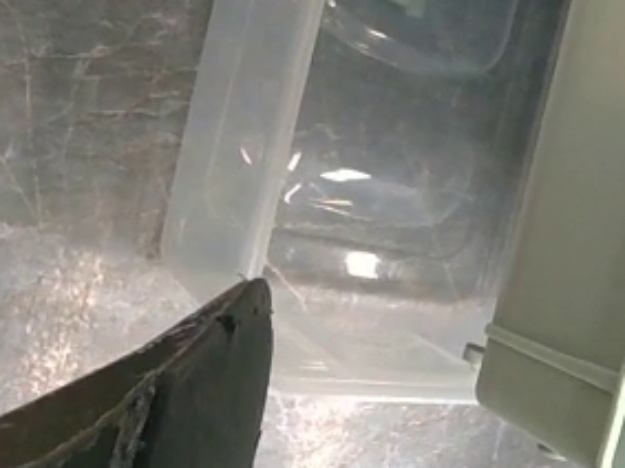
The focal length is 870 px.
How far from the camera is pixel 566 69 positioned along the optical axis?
0.642ft

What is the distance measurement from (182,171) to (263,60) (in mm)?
76

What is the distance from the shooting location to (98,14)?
0.332 metres

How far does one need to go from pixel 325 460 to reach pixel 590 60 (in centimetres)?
28.5

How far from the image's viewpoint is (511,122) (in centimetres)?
44.5

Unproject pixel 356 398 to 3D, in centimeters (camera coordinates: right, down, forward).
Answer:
(1.5, 5.4, 28.9)

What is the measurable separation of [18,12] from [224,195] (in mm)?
100

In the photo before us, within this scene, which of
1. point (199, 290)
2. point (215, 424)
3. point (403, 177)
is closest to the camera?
point (215, 424)

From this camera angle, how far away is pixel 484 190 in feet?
1.460

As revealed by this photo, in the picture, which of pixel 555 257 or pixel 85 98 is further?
pixel 85 98

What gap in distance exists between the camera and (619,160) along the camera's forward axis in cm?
17.9

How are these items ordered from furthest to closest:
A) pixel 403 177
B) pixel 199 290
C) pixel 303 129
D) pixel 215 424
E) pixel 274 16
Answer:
pixel 403 177 > pixel 303 129 > pixel 199 290 > pixel 274 16 > pixel 215 424

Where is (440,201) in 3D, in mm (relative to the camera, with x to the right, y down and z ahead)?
(65, -16, 432)

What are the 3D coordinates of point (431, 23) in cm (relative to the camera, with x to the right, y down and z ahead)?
(5.7, -10.0, 40.5)

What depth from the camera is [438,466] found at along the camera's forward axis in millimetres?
467

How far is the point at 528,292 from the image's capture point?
19.4 cm

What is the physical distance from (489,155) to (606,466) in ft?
0.940

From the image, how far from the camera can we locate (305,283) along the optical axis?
401 mm

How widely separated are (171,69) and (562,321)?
0.215 meters

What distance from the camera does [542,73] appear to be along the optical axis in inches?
17.65

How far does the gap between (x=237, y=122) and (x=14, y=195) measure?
3.68 inches

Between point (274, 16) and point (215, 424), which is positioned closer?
point (215, 424)

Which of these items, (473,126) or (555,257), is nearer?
(555,257)
